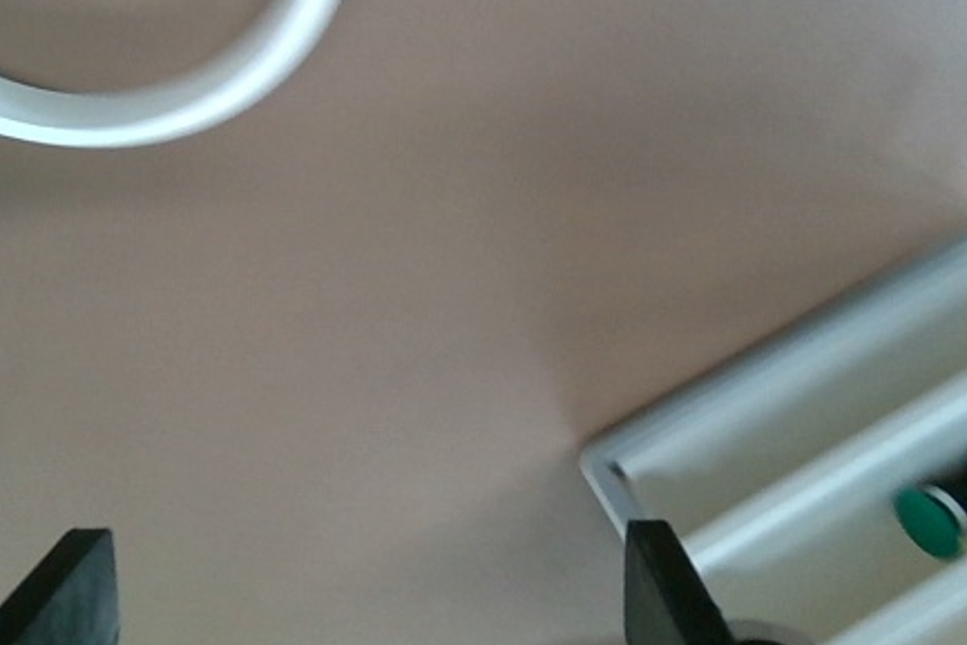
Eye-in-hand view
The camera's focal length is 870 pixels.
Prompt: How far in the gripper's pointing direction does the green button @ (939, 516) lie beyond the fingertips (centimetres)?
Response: 26.0 centimetres

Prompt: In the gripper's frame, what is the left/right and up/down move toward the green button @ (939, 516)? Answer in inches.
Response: 10.5 inches to the right, then 4.4 inches down

